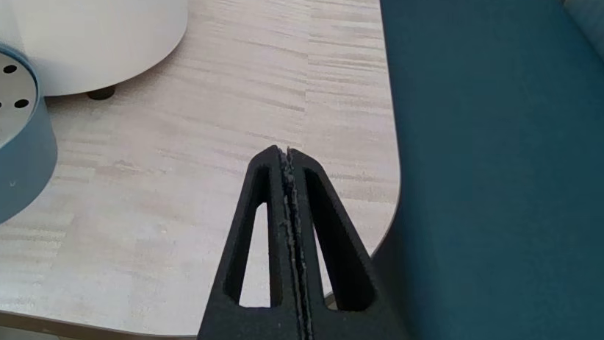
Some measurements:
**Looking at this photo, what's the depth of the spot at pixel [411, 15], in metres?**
roughly 1.124 metres

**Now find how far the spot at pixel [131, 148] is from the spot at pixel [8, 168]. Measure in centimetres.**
roughly 8.4 centimetres

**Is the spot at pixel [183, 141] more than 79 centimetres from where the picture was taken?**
nope

